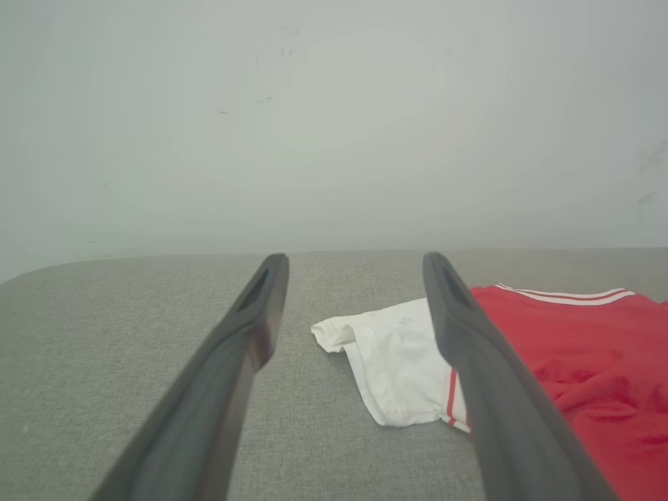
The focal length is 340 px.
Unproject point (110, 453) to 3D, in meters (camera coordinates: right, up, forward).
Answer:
(-0.139, -0.127, 0.223)

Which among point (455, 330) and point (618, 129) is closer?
point (455, 330)

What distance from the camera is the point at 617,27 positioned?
1.667 feet

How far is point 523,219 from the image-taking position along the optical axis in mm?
670

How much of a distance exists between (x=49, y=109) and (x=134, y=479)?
2.295 feet

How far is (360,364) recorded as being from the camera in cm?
24.9

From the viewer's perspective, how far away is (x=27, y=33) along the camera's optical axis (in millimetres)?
502

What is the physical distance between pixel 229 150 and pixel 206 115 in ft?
0.209

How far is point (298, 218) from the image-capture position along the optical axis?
649 millimetres

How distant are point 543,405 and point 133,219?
2.329 ft

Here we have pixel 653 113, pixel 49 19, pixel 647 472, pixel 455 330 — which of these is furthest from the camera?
pixel 653 113

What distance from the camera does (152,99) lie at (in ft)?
1.802

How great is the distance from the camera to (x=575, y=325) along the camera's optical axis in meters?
0.286

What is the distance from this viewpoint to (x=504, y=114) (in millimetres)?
572

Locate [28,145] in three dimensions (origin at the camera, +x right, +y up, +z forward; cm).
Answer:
(-49.8, 17.1, 57.6)

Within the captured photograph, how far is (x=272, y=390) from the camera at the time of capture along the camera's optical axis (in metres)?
0.260

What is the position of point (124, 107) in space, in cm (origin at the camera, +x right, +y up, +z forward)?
(-33.0, 22.6, 55.4)

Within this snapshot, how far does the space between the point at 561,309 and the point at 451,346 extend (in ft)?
1.030

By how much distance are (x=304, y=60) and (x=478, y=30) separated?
0.932ft

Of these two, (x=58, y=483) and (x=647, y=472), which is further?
(x=58, y=483)

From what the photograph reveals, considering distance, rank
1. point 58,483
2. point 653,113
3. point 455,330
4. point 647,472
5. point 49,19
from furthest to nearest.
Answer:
point 653,113 → point 49,19 → point 58,483 → point 647,472 → point 455,330

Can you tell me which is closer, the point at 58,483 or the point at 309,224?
the point at 58,483

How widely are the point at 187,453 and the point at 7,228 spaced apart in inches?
32.05
